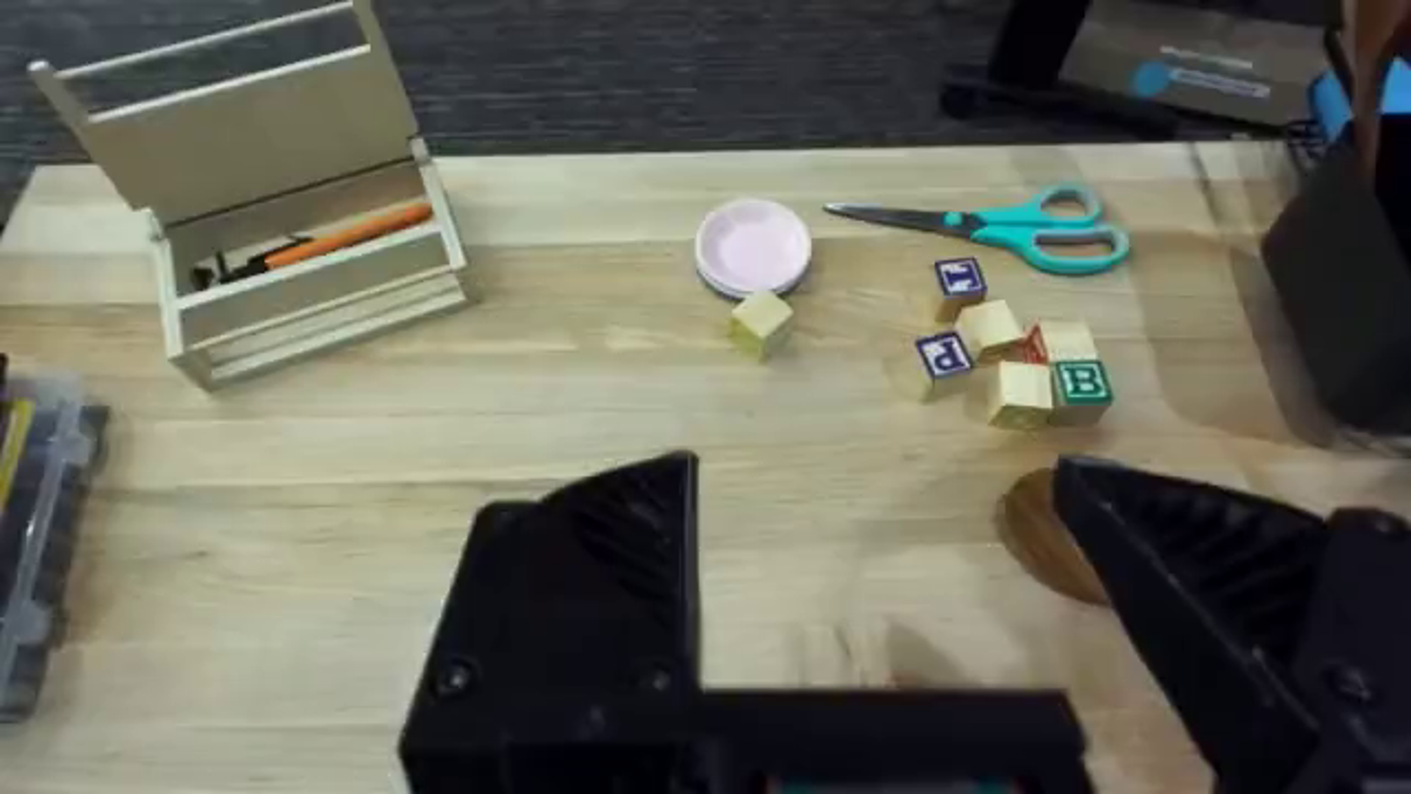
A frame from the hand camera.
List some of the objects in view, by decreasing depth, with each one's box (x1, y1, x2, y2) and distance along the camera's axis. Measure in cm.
1. orange pen: [265, 203, 432, 269], 57.7 cm
2. pink bowl: [694, 198, 811, 298], 57.2 cm
3. teal scissors: [825, 185, 1131, 276], 56.8 cm
4. wooden box: [31, 0, 470, 388], 53.2 cm
5. wooden letter block: [930, 258, 988, 324], 52.3 cm
6. wooden letter block: [728, 291, 794, 362], 51.0 cm
7. wooden letter block: [955, 300, 1023, 364], 50.5 cm
8. wooden letter block: [1019, 320, 1098, 364], 50.0 cm
9. wooden letter block: [886, 331, 974, 401], 49.3 cm
10. wooden letter block: [1049, 360, 1113, 426], 48.3 cm
11. wooden letter block: [988, 362, 1054, 430], 48.1 cm
12. round wooden coaster: [997, 468, 1109, 607], 44.9 cm
13. black container: [1261, 119, 1411, 434], 44.8 cm

